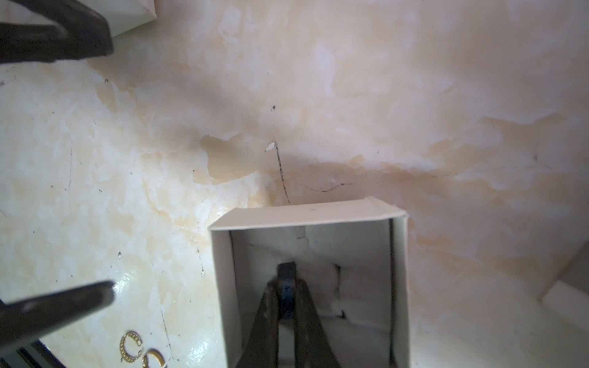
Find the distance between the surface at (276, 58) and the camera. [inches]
4.8 inches.
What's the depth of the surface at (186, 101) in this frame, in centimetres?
13.9 centimetres.
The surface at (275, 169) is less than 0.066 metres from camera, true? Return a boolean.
False
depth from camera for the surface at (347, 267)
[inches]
3.5 inches.
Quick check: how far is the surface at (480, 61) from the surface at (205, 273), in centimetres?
18.6 centimetres.
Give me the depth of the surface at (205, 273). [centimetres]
13.9 centimetres.
